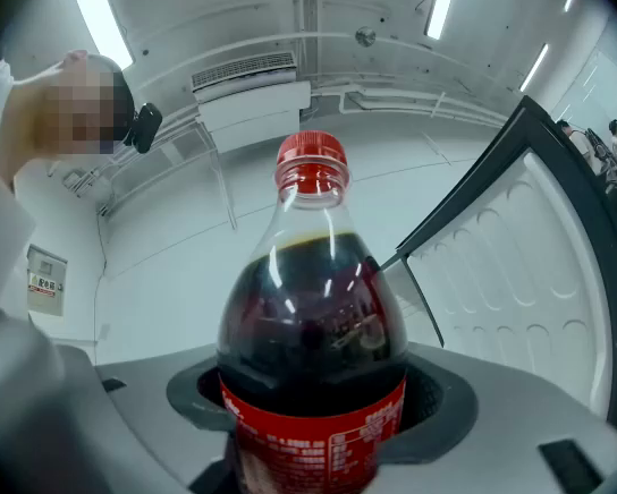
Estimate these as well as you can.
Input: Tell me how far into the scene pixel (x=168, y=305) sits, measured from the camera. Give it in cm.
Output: 114 cm
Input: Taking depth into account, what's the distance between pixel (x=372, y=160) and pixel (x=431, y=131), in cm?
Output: 148 cm
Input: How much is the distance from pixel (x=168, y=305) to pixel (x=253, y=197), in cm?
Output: 120 cm
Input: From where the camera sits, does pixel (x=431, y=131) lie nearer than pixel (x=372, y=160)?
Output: no
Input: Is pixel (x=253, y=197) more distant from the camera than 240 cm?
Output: no
